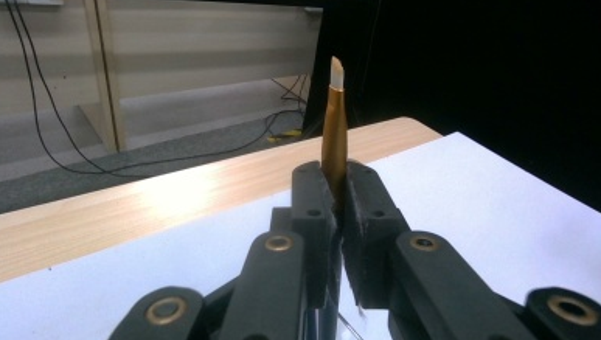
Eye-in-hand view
Query: From the camera, how far is the spot at (311, 227)?
Result: 7.8 centimetres
Query: Could you check which is nearer to the camera, the spot at (174, 34) or the spot at (519, 14)?
Result: The spot at (519, 14)
Query: what is the distance from camera to the spot at (533, 98) minus the distance to the spot at (531, 185)
Result: 54.3 centimetres
Query: depth of the spot at (92, 311)
Result: 23.0 centimetres
Query: Give me the direct distance from the spot at (519, 14) to the spot at (174, 34).
Result: 120.1 centimetres
Query: Measure the spot at (47, 337) to the spot at (311, 227), straight line.
Result: 23.1 centimetres
Query: Could you work out the distance between the spot at (531, 185) and the spot at (92, 311)?
Result: 56.0 centimetres
Query: please estimate depth for the spot at (47, 337)
Result: 21.2 centimetres
